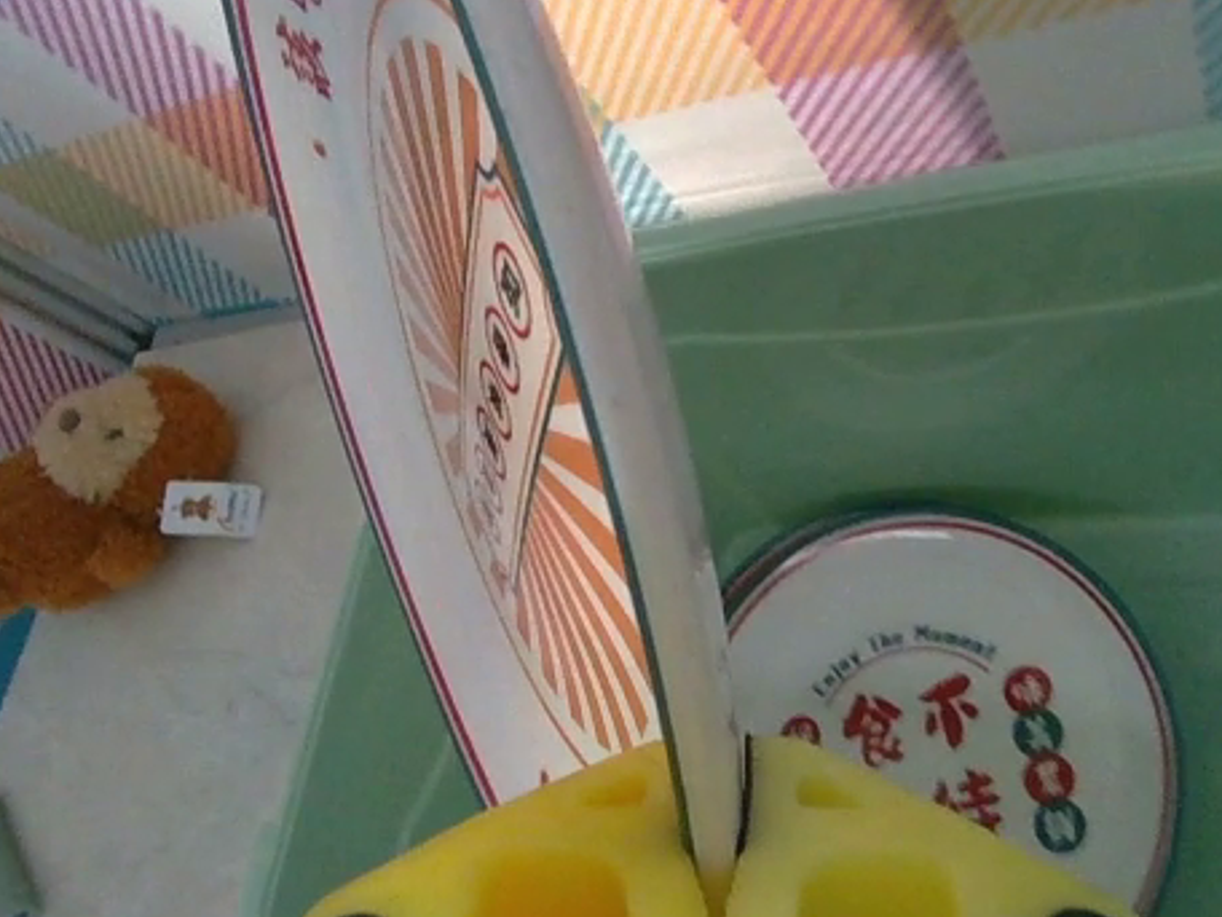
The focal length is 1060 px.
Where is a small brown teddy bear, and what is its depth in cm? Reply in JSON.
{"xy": [57, 526], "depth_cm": 62.7}
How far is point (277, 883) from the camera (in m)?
0.28
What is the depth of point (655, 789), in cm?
8.0
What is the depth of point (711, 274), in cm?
30.9
